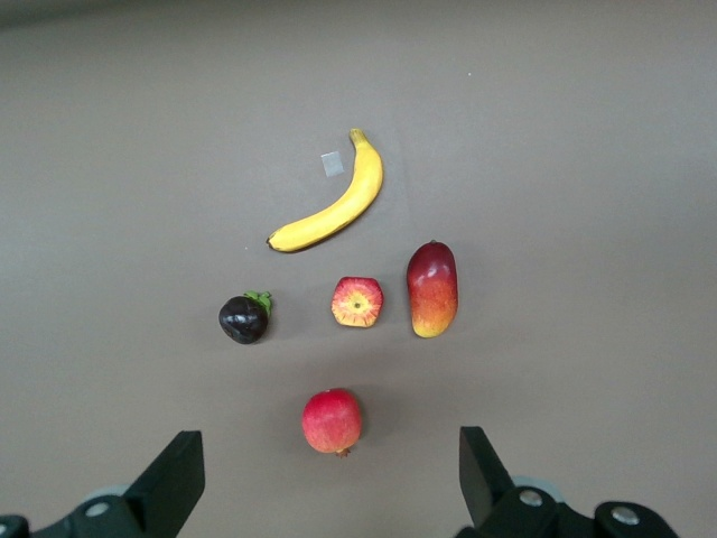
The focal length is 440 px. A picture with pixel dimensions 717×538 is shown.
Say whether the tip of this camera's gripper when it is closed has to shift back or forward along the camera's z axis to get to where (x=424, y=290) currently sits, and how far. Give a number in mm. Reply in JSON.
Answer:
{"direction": "forward", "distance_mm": 372}

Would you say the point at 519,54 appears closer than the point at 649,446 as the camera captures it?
Yes

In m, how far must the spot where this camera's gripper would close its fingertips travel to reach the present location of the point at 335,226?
0.41

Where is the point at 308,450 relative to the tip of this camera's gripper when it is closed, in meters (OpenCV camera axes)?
(-0.064, 0.184, 0.441)

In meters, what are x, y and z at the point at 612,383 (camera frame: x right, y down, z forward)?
(0.345, 0.152, 0.593)

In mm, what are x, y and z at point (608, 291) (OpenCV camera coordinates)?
(334, 24, 584)

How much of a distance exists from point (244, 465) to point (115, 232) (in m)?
0.37

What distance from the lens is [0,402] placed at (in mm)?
603

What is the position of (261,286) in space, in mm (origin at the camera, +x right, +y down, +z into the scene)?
(-136, 17, 589)

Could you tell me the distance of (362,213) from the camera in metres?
0.58

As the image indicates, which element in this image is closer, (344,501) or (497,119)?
(497,119)

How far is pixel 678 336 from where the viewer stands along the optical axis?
58.7cm

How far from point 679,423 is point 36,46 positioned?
1.00 meters

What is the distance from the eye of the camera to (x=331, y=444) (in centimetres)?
53.4

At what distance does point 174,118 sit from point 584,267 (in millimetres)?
583

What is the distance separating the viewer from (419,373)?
59.5 cm

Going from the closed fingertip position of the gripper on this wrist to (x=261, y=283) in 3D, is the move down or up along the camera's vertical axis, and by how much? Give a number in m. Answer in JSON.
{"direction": "up", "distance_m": 0.050}

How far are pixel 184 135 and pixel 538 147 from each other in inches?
18.50

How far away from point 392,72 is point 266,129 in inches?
7.18

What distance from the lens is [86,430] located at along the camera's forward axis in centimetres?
60.6

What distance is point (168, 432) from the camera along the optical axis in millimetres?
605

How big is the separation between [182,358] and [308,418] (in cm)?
20.1

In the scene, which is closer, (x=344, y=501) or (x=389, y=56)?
(x=389, y=56)

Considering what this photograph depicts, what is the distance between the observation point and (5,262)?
58.9 cm

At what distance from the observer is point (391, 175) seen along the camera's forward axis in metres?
0.58
